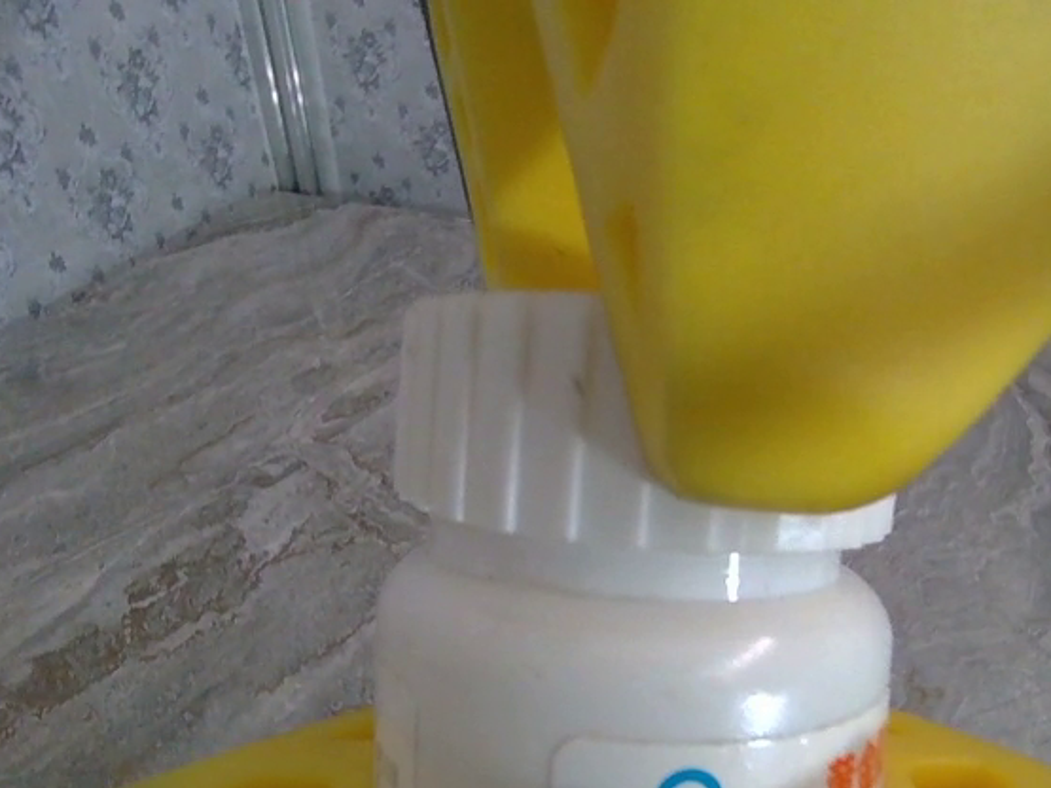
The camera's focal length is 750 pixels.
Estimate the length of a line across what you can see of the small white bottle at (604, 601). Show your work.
Real span: about 4.1 cm
Edges: (380, 599), (882, 605)
Span in the image = sqrt((882 - 380)^2 + (605 - 599)^2) = 502 px
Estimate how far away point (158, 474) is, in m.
0.351
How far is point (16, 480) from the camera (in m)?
0.342
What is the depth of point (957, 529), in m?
0.348
